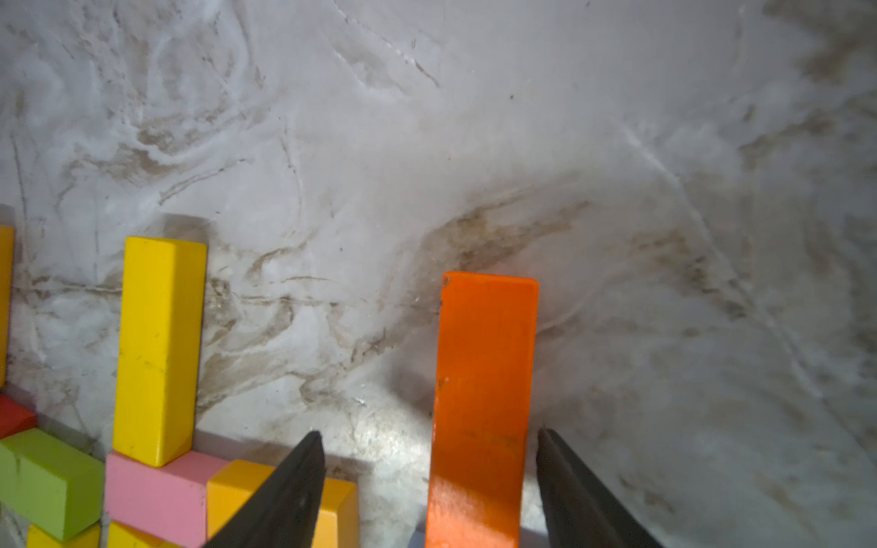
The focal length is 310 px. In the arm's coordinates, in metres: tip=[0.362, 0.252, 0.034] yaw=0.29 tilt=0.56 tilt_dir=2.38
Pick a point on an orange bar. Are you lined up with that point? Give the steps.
Orange bar: pixel (484, 379)
Spot straight below the gripper: (435, 444)
Offset right in the image: about 0.016 m
Offset up in the image: about 0.021 m
Image right, in the arm's axes = (cos(yaw), sin(yaw)) = (cos(0.29), sin(0.29)) = (0.958, 0.286)
Image up, in the arm's axes = (-sin(yaw), cos(yaw)) = (-0.286, 0.958)
Move = offset right * image right + offset up * image up = 0.016 * (0.958, 0.286) + 0.021 * (-0.286, 0.958) = (0.009, 0.025) m
Goal = tip + move = (0.362, 0.252) + (0.009, 0.025) = (0.371, 0.277) m
Distance to move = sqrt(0.009^2 + 0.025^2) = 0.027 m
Lined up (within 0.02 m)? 0.027 >= 0.02, so no
